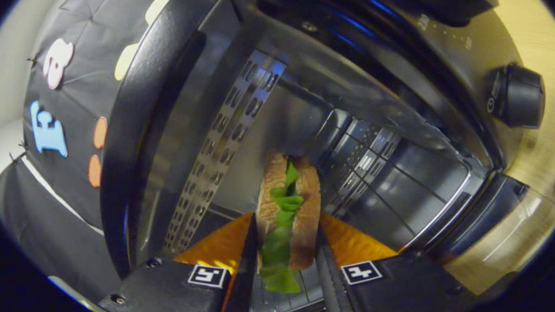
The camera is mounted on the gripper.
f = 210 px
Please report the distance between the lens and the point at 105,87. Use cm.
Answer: 45.9
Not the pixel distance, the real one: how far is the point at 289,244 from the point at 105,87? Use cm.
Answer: 73.0
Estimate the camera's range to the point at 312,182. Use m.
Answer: 0.119
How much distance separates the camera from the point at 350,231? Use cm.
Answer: 10.5
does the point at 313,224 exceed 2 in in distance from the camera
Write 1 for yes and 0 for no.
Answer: 1
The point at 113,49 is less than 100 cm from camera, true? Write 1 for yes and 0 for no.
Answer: 1
